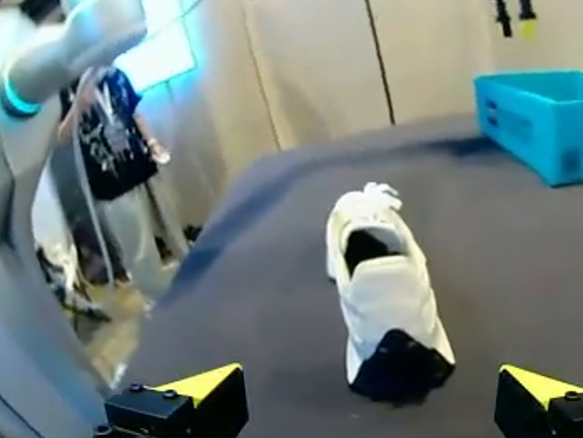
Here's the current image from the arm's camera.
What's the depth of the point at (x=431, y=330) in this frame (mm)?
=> 236 mm
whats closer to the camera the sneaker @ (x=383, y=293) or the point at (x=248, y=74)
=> The sneaker @ (x=383, y=293)
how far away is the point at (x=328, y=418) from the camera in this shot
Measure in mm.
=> 257 mm
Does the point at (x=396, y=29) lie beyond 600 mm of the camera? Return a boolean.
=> True
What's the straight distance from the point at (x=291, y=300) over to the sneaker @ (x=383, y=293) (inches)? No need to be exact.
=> 8 in
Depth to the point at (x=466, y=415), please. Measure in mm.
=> 212 mm
